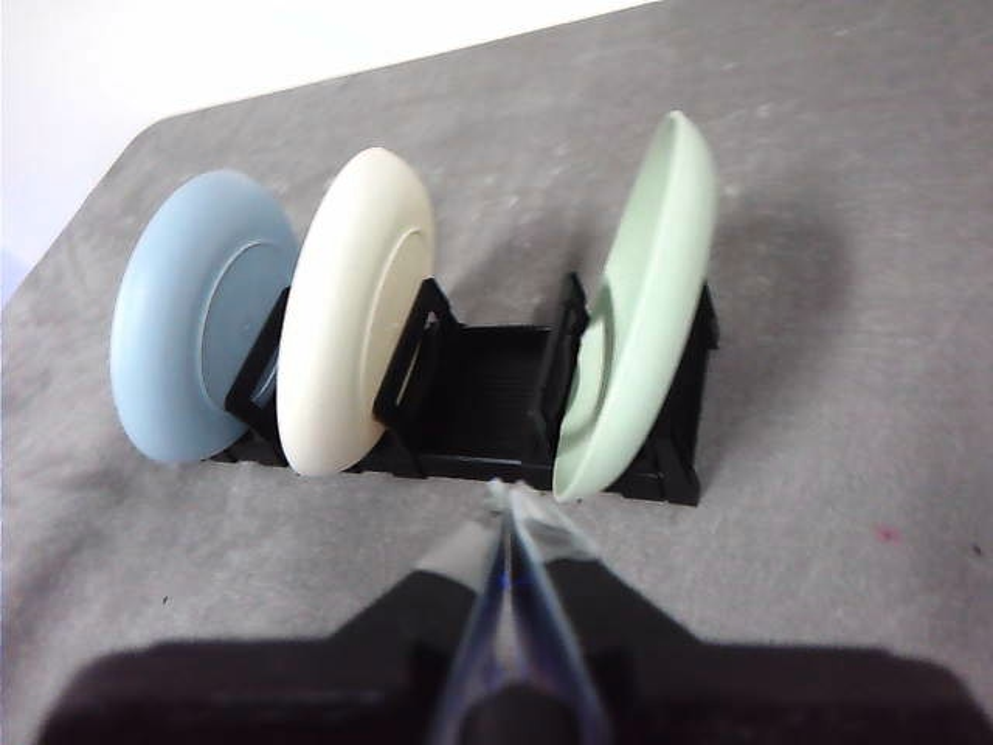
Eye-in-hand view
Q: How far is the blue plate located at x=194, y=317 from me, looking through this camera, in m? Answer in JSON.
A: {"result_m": 0.412}
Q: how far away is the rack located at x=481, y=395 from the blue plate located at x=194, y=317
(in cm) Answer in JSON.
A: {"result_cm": 18.7}
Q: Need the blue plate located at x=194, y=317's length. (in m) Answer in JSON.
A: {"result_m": 0.188}
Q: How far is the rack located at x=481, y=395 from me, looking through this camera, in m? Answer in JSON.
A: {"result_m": 0.484}
